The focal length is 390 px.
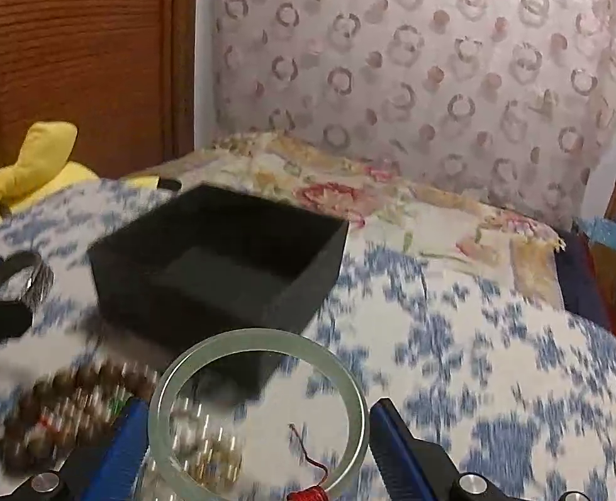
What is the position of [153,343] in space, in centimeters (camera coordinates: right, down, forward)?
(-9.7, 5.7, 22.5)

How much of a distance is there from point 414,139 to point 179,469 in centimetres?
210.5

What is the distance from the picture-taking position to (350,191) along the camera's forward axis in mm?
1245

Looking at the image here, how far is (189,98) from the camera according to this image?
199.7 cm

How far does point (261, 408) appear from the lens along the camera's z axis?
0.197 metres

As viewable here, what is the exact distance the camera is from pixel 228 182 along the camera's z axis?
114.6cm

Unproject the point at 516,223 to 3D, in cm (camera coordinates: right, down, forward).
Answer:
(74.2, -11.9, 123.4)

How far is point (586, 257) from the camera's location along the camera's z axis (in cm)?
109.8

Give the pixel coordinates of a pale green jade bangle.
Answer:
[262, 337]

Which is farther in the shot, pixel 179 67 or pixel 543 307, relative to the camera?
pixel 179 67

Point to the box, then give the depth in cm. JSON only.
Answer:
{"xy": [199, 324], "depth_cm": 19.4}

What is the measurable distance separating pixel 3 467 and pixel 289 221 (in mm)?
251

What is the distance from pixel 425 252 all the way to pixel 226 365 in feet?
2.796

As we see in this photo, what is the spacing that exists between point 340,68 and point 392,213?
1175mm

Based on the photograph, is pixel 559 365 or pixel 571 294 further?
pixel 571 294

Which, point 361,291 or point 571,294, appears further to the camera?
point 571,294

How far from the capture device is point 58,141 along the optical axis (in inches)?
23.47

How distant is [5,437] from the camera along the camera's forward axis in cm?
13.6

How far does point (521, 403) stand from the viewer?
8.56 inches

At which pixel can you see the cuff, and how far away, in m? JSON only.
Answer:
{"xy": [35, 274], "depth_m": 0.143}
